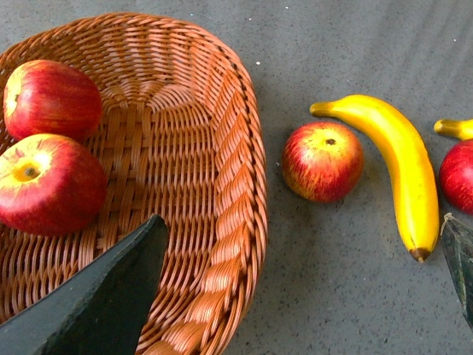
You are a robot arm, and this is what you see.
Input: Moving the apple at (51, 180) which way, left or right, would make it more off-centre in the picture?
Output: left
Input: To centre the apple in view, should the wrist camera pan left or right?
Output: left
